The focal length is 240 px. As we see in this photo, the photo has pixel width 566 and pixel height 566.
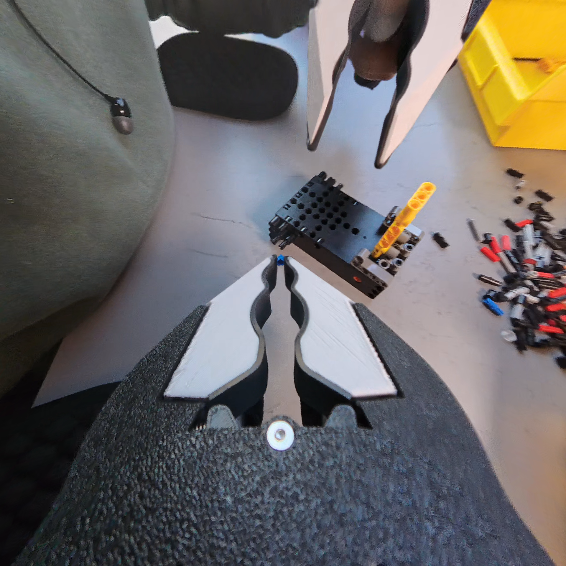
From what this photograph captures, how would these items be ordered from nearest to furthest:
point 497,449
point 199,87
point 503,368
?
point 497,449 < point 503,368 < point 199,87

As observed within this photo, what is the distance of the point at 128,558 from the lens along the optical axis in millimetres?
37

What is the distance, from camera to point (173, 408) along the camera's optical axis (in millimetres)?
61

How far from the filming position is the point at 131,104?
184mm

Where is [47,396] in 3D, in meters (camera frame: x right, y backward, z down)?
(-0.159, -0.160, 0.076)

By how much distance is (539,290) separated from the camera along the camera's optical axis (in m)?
0.20

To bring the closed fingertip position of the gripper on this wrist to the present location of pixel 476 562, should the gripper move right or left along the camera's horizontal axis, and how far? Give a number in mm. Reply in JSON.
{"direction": "right", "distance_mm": 30}

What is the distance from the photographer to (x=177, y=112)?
27.5 cm

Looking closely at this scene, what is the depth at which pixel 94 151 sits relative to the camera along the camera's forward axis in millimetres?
147

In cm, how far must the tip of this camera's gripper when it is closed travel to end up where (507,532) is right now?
13.1

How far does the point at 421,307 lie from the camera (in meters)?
0.19

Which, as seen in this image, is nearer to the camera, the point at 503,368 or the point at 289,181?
the point at 503,368

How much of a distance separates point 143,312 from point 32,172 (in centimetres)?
10.4

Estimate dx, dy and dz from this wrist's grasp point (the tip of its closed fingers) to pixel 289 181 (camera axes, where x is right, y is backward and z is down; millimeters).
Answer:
(6, -88, -88)

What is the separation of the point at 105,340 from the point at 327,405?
179 mm

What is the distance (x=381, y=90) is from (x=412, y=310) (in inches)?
11.43

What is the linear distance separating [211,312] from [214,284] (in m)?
0.11

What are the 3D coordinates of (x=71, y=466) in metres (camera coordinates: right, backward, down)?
(-0.115, -0.130, 0.100)

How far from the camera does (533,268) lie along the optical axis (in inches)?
7.92

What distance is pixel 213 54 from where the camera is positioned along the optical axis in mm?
285

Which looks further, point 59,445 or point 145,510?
point 59,445

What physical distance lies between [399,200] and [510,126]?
0.14 meters

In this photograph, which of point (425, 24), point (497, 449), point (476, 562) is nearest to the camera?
point (476, 562)

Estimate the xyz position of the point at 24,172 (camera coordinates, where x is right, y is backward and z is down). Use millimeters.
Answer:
(-122, -112, -52)

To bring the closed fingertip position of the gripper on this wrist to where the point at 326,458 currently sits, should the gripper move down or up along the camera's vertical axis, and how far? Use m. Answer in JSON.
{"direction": "down", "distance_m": 0.050}

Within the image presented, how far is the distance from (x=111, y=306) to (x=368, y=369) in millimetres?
196

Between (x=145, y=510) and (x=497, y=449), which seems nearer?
(x=145, y=510)
